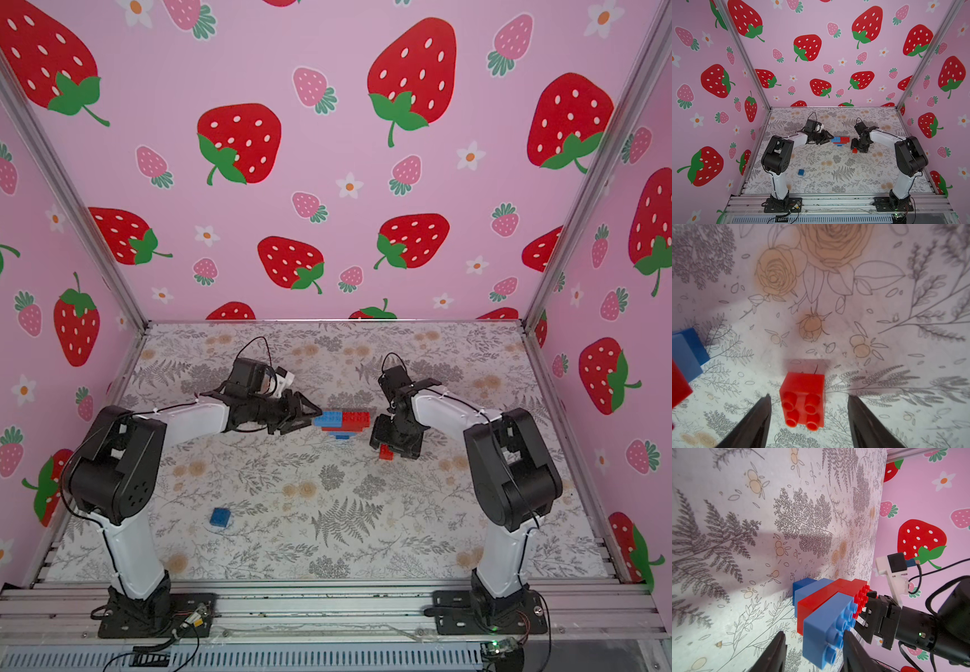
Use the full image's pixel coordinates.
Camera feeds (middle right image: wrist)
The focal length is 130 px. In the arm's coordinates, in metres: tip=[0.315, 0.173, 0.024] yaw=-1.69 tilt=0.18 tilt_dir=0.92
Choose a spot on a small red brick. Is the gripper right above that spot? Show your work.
Small red brick: pixel (802, 398)
Where the gripper would land: (815, 406)
Error right in the image ≈ -0.008 m
Error up in the image ≈ 0.010 m
Image right, in the arm's axes = (cos(yaw), sin(yaw)) = (cos(-1.69), sin(-1.69)) = (-0.119, -0.993)
Image up, in the arm's axes = (-sin(yaw), cos(yaw)) = (0.993, -0.119)
Move = error right * image right + error up * image up = -0.008 * (-0.119, -0.993) + 0.010 * (0.993, -0.119) = (0.011, 0.007) m
New position = tip + move = (0.315, 0.173) + (0.011, 0.007) = (0.326, 0.180) m
Length of the move = sqrt(0.011^2 + 0.007^2) = 0.013 m
Lined up (within 0.02 m)? 0.013 < 0.02, so yes
